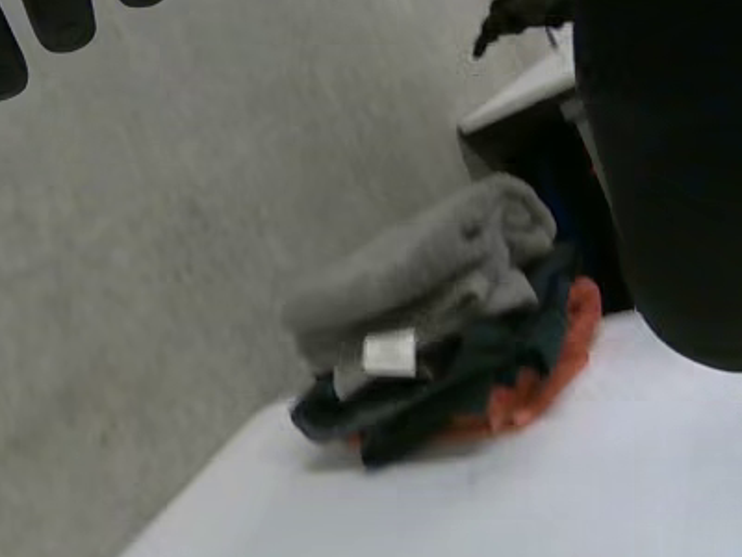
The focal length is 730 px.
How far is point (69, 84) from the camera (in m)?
0.879
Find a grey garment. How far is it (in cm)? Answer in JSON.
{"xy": [446, 266], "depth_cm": 55.2}
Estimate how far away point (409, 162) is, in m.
1.493
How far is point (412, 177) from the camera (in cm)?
148.1
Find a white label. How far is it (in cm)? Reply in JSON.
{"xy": [392, 353], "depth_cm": 58.9}
